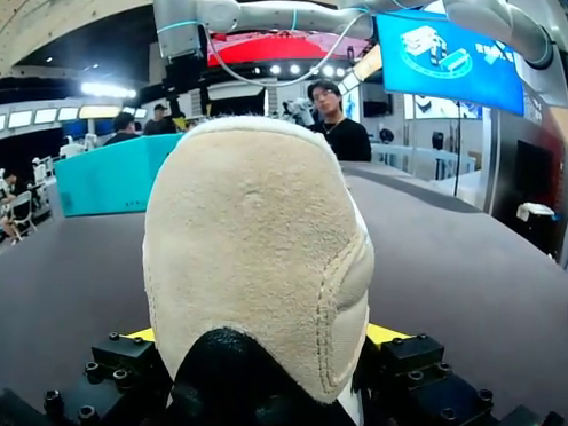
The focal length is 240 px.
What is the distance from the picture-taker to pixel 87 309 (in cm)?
14.5

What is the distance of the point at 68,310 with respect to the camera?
0.137m

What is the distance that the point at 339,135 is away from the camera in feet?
4.701

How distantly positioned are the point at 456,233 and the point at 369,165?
634 mm

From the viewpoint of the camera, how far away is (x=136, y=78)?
4.848 meters

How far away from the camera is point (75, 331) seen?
0.117 meters

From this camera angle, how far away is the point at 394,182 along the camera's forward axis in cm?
58.0

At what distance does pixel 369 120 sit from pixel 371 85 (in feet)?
3.245

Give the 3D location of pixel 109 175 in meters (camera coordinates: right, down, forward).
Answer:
(-0.336, -0.080, 0.378)

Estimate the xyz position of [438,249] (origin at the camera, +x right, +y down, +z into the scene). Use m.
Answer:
(0.180, 0.038, 0.239)

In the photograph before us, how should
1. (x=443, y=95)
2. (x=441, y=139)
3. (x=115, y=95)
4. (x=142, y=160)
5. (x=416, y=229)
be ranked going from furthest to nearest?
1. (x=115, y=95)
2. (x=441, y=139)
3. (x=443, y=95)
4. (x=142, y=160)
5. (x=416, y=229)

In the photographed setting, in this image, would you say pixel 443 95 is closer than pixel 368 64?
Yes

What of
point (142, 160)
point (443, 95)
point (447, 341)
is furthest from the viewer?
point (443, 95)

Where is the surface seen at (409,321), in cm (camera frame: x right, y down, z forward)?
(9.0, 7.4, 14.2)

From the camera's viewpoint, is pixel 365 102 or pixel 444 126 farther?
pixel 365 102

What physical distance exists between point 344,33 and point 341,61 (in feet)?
20.943

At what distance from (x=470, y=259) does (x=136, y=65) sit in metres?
7.112

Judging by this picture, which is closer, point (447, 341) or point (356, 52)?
point (447, 341)

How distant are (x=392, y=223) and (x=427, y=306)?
0.581 ft

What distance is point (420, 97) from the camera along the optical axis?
3.628 m

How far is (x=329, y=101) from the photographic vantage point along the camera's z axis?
139.3cm

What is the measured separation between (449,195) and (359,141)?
3.331 feet

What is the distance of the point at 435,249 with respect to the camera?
9.42 inches
